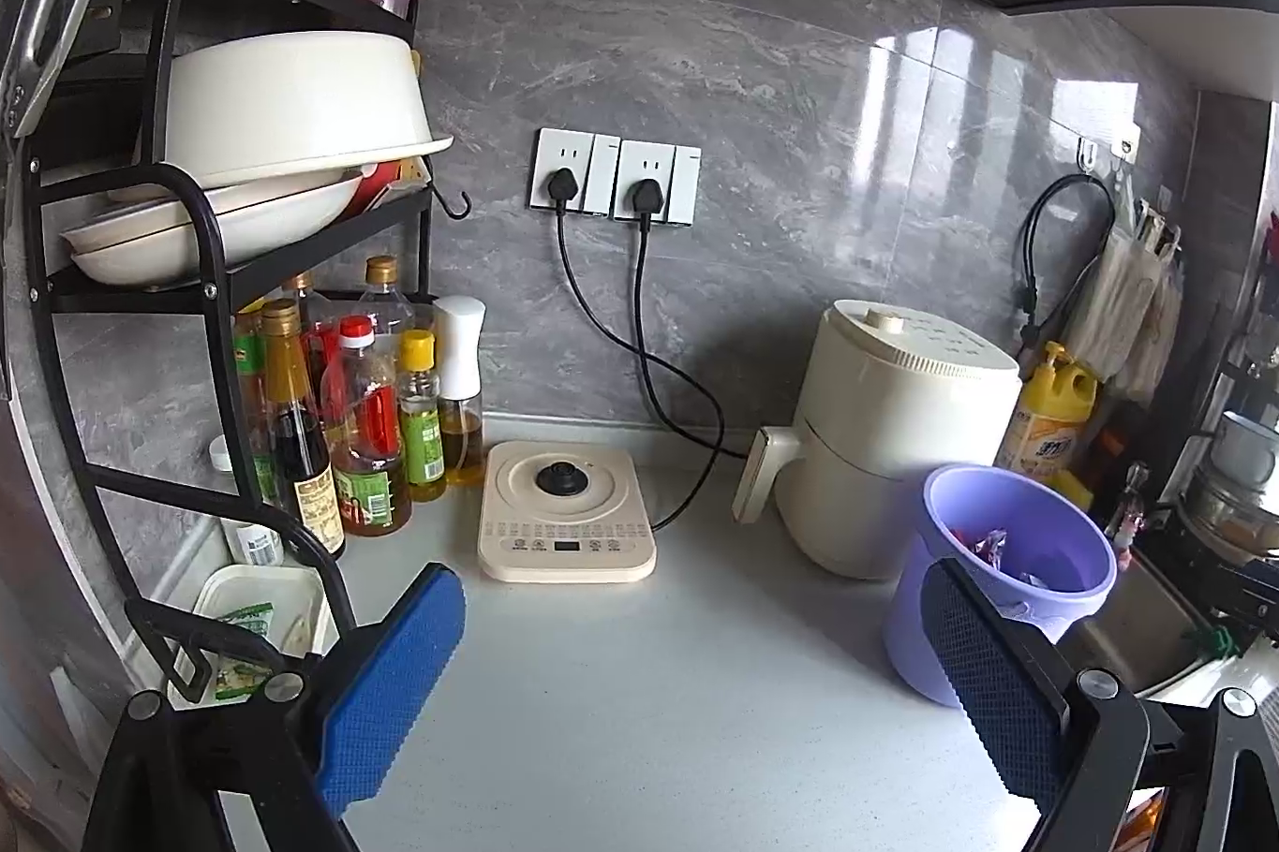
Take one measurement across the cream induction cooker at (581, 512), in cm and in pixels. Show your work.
Actual size ≈ 16.8 cm
Opposite edges: (482, 512), (646, 512)
Size in the image = 646 - 482 = 164 px
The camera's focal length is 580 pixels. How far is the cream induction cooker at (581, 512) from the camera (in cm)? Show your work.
Depth = focal length * actual size / size in the image = 580 * 16.8 / 164 = 59.4 cm
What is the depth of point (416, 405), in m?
0.538
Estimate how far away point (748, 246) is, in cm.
63.5
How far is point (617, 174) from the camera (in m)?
0.568
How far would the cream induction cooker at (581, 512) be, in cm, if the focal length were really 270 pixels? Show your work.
Depth = focal length * actual size / size in the image = 270 * 16.8 / 164 = 27.7 cm
